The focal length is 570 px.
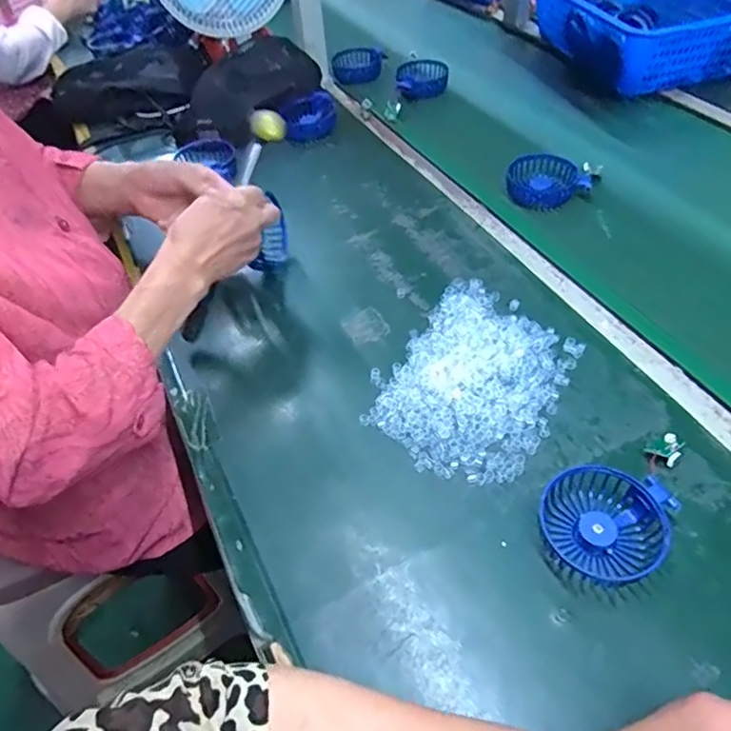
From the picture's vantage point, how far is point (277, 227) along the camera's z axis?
700mm

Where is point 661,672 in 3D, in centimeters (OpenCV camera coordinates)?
(20.1, 20.8, 38.7)

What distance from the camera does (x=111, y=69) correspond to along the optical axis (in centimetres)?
97.6

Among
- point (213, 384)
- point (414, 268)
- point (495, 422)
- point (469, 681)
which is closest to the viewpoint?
point (469, 681)

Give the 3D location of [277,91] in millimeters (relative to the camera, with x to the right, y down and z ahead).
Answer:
(-137, -427, 892)

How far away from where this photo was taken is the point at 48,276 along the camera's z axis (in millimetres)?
503

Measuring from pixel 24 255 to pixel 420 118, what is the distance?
640mm

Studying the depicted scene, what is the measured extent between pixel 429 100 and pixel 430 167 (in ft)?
0.659

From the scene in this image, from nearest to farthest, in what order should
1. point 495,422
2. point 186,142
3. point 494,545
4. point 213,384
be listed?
1. point 494,545
2. point 495,422
3. point 213,384
4. point 186,142

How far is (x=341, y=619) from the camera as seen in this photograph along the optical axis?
1.398 ft

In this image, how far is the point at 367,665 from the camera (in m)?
0.406

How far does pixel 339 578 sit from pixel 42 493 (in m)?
0.244

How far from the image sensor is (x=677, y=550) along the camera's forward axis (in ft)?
1.435

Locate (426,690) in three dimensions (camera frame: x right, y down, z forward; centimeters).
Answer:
(4.2, 22.3, 39.3)

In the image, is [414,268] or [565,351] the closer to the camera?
[565,351]

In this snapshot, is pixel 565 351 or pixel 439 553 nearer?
pixel 439 553

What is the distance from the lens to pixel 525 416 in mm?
517

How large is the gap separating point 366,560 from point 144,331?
0.882 ft

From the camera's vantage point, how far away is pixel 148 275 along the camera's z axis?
19.86 inches

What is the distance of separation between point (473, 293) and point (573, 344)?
0.118 m

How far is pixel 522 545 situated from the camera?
450 millimetres

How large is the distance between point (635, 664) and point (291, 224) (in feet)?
1.927

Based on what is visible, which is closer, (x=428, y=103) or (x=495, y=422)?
(x=495, y=422)
